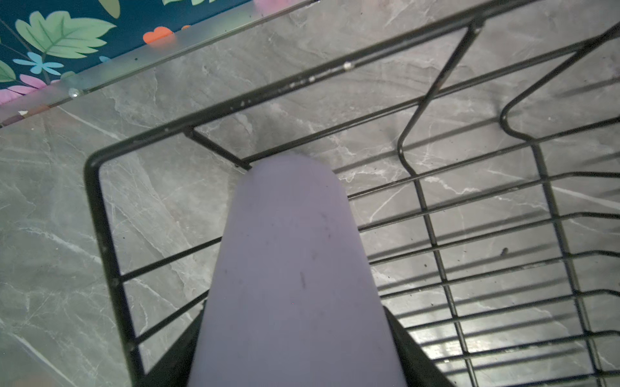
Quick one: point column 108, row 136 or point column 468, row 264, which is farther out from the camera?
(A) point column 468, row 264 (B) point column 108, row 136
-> B
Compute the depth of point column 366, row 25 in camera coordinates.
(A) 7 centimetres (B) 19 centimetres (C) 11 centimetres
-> B
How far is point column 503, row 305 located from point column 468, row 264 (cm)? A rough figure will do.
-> 4 centimetres
